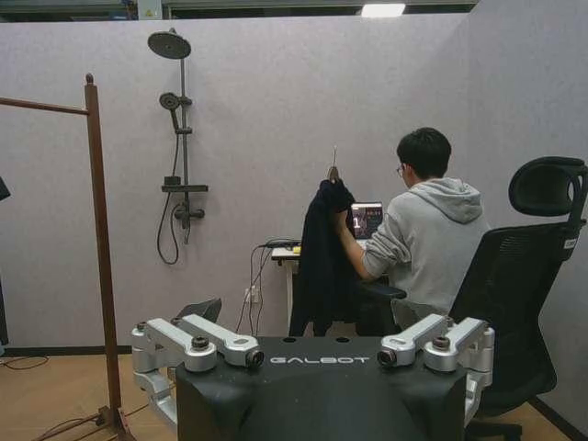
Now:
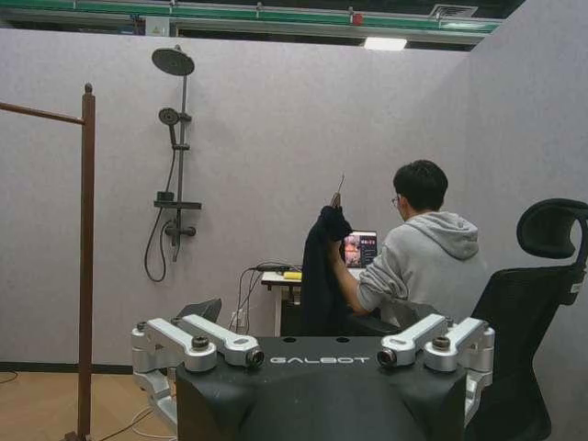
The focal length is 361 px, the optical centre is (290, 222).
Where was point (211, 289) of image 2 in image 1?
[224, 268]
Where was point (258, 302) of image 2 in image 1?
[270, 278]
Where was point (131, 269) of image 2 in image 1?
[145, 254]
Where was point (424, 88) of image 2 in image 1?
[424, 54]
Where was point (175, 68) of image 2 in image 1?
[172, 51]
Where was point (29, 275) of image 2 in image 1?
[49, 265]
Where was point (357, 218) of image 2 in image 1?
[361, 189]
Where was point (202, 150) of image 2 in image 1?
[205, 132]
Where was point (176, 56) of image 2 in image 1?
[172, 39]
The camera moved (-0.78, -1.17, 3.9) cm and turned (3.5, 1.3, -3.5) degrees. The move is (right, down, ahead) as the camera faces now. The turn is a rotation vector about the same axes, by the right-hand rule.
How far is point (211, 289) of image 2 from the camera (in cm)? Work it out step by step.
Same point in image 1: (224, 268)
Lens distortion: small
Corrected for the turn = (224, 268) rotated by (-3.5, -1.3, 3.5) degrees = (211, 286)
Disparity in y = 286 - 289 = -3 px, too small to triangulate
Estimated depth: about 222.7 cm
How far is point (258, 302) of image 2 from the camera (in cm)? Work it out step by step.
Same point in image 1: (270, 278)
Lens distortion: small
Corrected for the turn = (270, 278) rotated by (-3.5, -1.3, 3.5) degrees = (257, 299)
Disparity in y = 299 - 302 = -3 px, too small to triangulate
Estimated depth: about 222.0 cm
